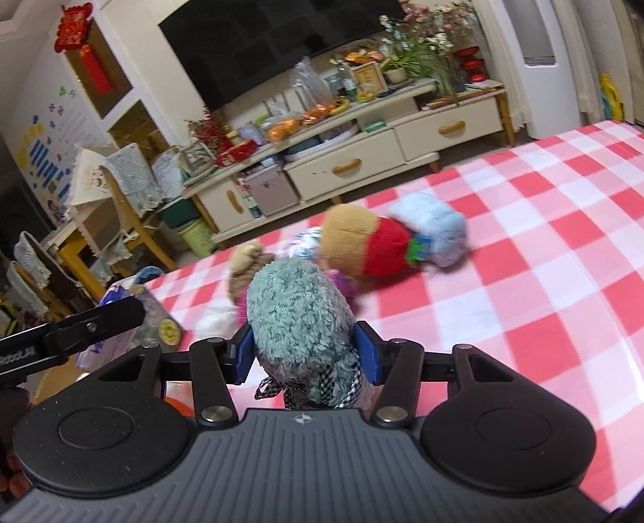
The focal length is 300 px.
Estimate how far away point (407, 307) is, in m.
0.278
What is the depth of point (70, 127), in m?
1.635
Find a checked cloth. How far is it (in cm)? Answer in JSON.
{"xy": [523, 261], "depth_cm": 23.9}
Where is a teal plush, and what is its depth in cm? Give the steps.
Pixel: (298, 317)
Opposite edges: (254, 338), (353, 328)
Size in pixels = sqrt((353 - 254)^2 + (338 - 328)^2) = 100 px
Actual size: about 4.1 cm
Distance from the camera = focal length * actual size / size in pixels = 300 * 4.1 / 100 = 12.3 cm
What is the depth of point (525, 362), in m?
0.172
